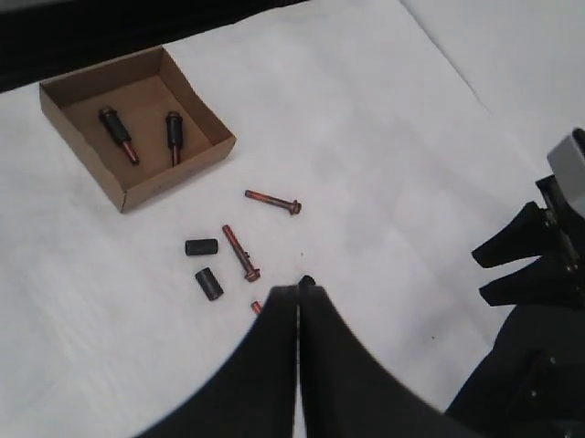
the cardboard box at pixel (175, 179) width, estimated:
15cm.
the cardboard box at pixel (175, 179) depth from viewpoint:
49cm.
